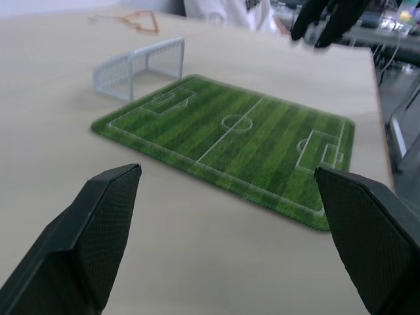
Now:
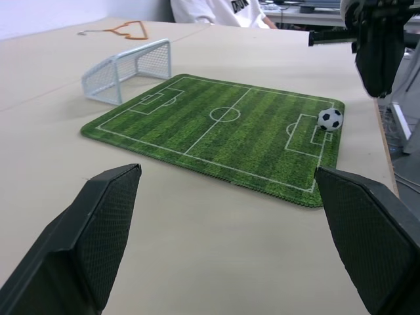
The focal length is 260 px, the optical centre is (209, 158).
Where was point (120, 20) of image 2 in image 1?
[131, 7]
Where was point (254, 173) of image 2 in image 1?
[266, 189]
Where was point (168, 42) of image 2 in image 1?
[183, 41]
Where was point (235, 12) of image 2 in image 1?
[247, 9]
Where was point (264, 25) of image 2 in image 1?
[275, 27]
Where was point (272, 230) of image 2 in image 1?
[283, 251]
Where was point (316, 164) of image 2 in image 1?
hidden
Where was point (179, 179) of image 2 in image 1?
[191, 188]
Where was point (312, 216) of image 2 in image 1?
[321, 238]
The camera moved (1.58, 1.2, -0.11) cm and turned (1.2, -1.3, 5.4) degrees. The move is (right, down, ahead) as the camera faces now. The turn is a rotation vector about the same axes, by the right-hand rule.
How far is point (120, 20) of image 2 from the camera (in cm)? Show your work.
Same point in image 1: (131, 7)
Lens distortion: small
Without the rotation = (131, 7) rotated by (-1.2, 1.3, -5.4) degrees = (125, 23)
Disparity in x = 125 - 120 = 5 px, too small to triangulate
Depth: about 86.6 cm
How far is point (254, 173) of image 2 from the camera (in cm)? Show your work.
Same point in image 1: (266, 189)
Lens distortion: small
Without the rotation = (266, 189) rotated by (-1.2, 1.3, -5.4) degrees = (275, 189)
Disparity in x = 275 - 254 = 21 px
Pixels from centre = 275 - 209 = 66 px
Depth = (focal length * move right - pixels from centre * move ahead) / disparity = (260 * 1.58 - 66 * (-0.11)) / 21 = (410.8 - (-7.26)) / 21 = 418.06 / 21 = 19.9 cm
